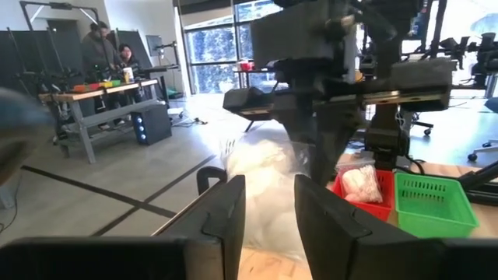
**If I want the fingers aimed exactly at the green tray located at x=441, y=222, how do I shift them without going forward in cm?**
right by 30.1 and down by 20.6

**Along the gripper's pointing direction, how far is the fingertip plane from the green tray located at x=441, y=222 in cm? Leave out the unit.**
24.3

